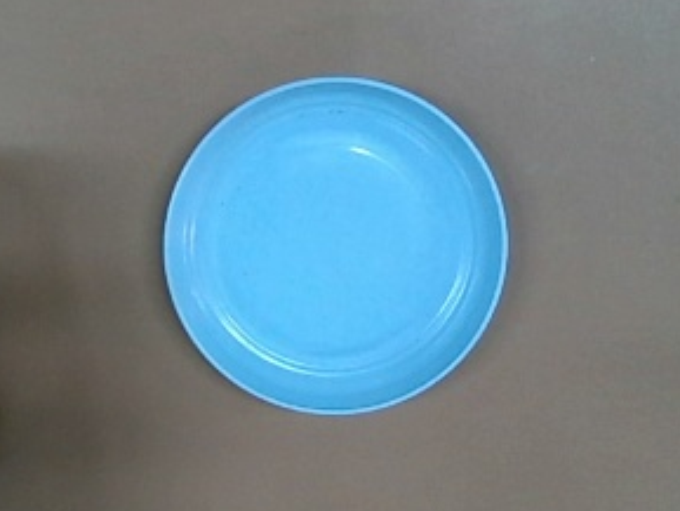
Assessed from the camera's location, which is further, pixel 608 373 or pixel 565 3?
pixel 608 373

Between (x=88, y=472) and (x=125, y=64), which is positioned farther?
(x=88, y=472)

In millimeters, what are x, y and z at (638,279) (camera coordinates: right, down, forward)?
(178, 14, 573)

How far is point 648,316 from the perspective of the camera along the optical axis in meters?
0.578

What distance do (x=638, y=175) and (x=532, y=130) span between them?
0.068 meters

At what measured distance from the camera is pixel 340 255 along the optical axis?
551 millimetres

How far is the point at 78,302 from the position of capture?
55.4 centimetres

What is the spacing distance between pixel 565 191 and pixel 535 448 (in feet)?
0.528

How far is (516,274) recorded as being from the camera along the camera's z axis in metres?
0.568

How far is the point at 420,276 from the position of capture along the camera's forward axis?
554mm

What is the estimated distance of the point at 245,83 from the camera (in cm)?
53.9

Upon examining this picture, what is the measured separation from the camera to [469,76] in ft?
1.796

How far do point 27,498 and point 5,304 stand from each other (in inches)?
5.10

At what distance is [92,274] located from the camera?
551 mm

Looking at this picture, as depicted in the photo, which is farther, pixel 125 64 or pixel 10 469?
pixel 10 469

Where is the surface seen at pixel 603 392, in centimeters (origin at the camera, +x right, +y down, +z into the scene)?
(16.0, 8.4, 58.4)

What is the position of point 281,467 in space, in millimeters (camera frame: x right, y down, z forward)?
(-38, 135, 580)

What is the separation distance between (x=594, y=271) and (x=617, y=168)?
6.3cm

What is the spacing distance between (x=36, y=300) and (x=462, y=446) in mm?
282

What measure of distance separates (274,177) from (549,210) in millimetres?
166

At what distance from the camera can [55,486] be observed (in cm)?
57.3
